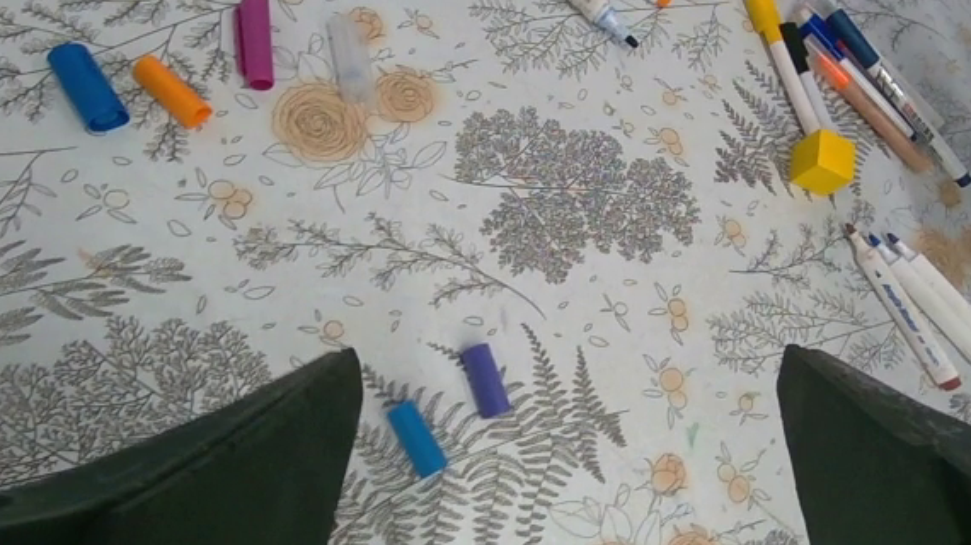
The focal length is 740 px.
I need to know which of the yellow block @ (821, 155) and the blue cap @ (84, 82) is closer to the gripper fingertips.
The blue cap is nearest.
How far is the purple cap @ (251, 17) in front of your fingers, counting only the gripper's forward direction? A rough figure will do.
About 20 cm.
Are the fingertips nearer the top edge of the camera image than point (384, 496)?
Yes.
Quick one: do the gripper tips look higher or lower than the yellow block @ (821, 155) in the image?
In the image, the gripper tips appear lower than the yellow block @ (821, 155).
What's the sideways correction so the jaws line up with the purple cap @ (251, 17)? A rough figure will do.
Probably 14 cm left.
